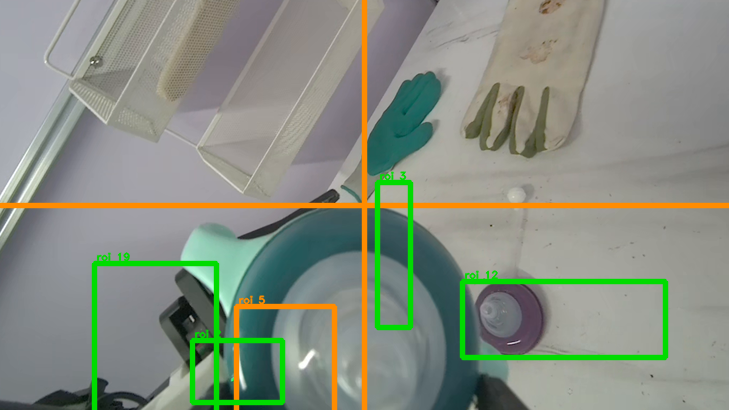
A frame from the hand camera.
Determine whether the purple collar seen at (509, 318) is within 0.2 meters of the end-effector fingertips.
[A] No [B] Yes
A
